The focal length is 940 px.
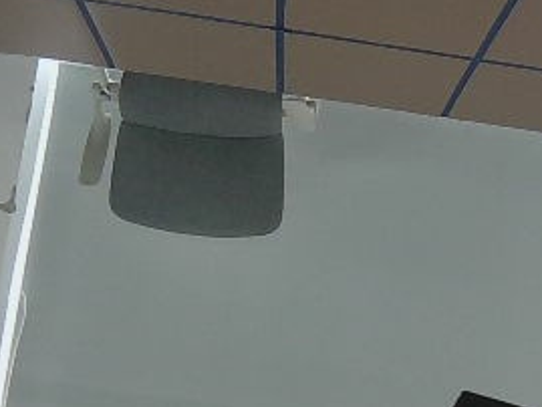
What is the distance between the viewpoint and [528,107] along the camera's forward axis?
1.271m

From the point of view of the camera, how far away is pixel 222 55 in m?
1.253

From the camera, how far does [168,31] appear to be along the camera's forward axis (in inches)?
47.31

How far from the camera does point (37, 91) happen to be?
248.3 centimetres

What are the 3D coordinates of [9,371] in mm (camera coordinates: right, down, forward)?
(-656, 425, 2394)

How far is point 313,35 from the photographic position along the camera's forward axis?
3.750ft

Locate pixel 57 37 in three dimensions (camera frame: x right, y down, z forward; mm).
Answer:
(-281, -218, 1291)

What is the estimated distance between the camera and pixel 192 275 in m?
2.417

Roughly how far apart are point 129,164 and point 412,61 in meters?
1.290

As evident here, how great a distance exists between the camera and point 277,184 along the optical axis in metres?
2.335

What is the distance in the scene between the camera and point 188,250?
2426 millimetres

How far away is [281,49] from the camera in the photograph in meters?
1.203

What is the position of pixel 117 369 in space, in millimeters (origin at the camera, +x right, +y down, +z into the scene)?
(-387, 422, 2393)
